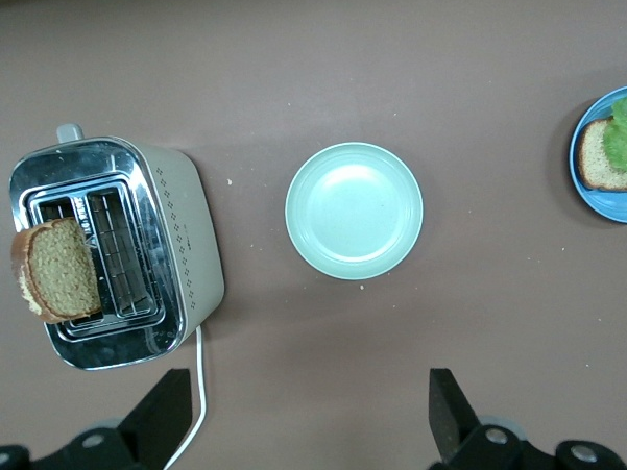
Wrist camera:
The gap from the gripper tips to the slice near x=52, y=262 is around fourteen inches.
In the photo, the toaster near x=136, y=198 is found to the left of the gripper.
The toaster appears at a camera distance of seventeen inches.
